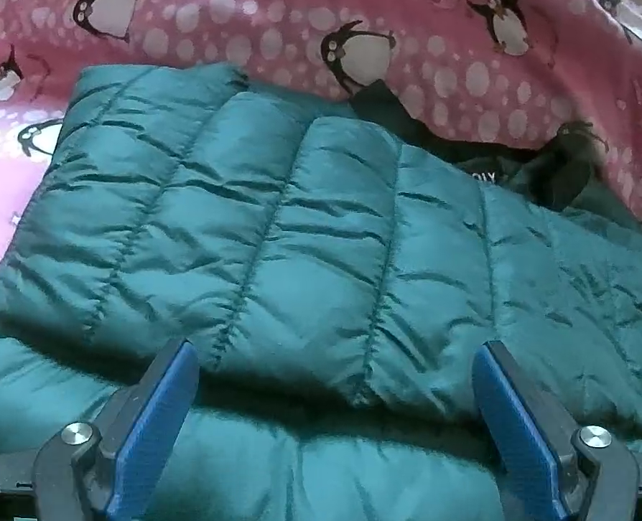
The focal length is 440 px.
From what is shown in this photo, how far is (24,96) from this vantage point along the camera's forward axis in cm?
27.0

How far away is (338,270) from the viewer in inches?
6.46

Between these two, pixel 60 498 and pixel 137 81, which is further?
pixel 137 81

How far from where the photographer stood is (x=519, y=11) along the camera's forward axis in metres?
0.258

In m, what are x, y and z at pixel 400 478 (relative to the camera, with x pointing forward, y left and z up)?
(0.136, -0.026, -0.074)

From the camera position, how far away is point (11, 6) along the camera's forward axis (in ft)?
0.839

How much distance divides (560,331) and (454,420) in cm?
6.9

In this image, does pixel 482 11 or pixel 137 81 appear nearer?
pixel 137 81

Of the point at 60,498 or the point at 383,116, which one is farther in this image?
the point at 383,116

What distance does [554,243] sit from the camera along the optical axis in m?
0.221

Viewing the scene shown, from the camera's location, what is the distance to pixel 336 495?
0.421 ft

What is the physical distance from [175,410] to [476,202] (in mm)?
178

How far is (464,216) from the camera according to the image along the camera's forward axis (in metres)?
0.204

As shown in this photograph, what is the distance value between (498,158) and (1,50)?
1.339ft

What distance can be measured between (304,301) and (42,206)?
0.110 meters

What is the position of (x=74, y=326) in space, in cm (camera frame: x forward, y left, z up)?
(13.4, 8.4, -2.3)

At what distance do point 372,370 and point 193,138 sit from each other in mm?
124

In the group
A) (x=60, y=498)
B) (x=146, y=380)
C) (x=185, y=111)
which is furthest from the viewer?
(x=185, y=111)

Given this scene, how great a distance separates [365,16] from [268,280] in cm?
21.6

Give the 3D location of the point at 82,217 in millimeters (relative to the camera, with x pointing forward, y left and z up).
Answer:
(149, 90, 15)

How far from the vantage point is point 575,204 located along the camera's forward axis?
28.5cm

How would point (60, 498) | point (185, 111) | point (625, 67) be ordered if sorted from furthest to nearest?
1. point (625, 67)
2. point (185, 111)
3. point (60, 498)

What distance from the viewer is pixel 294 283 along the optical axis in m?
0.156
